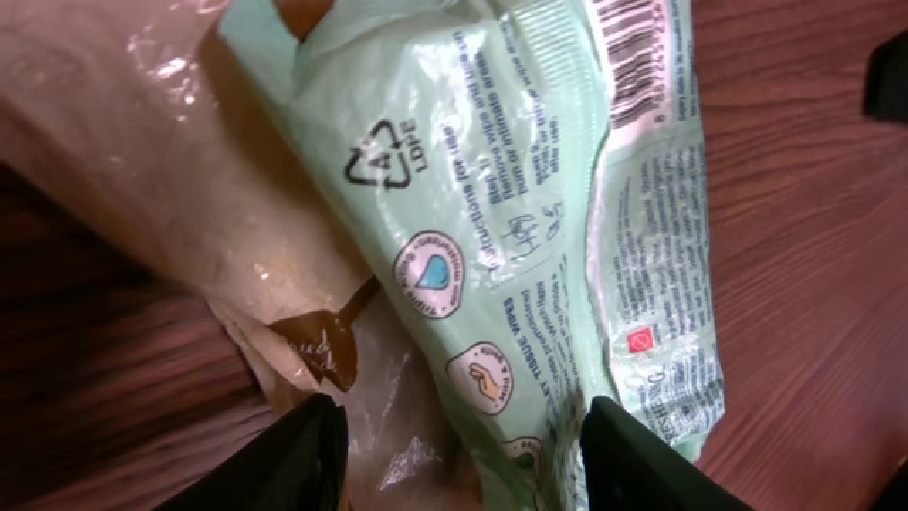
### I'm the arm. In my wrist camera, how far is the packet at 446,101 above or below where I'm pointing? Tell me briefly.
Go 0.06 meters up.

